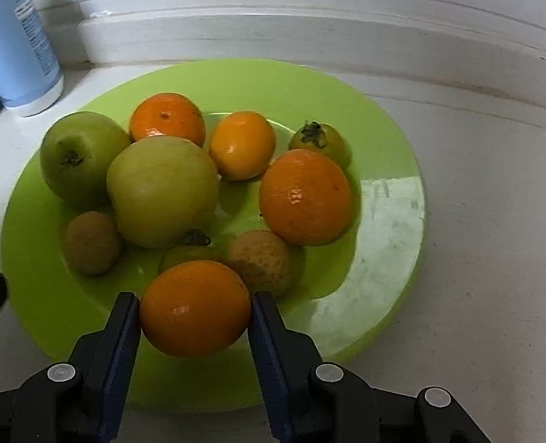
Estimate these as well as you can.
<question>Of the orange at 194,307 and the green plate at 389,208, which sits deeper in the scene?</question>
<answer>the green plate</answer>
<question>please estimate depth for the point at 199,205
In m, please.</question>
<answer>0.151 m</answer>
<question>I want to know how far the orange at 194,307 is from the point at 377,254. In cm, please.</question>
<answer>8.5 cm</answer>
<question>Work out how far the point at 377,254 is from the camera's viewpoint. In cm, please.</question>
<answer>15.6 cm</answer>
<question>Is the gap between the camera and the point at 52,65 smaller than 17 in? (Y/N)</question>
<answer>Y</answer>
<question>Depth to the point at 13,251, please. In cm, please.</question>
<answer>15.3 cm</answer>
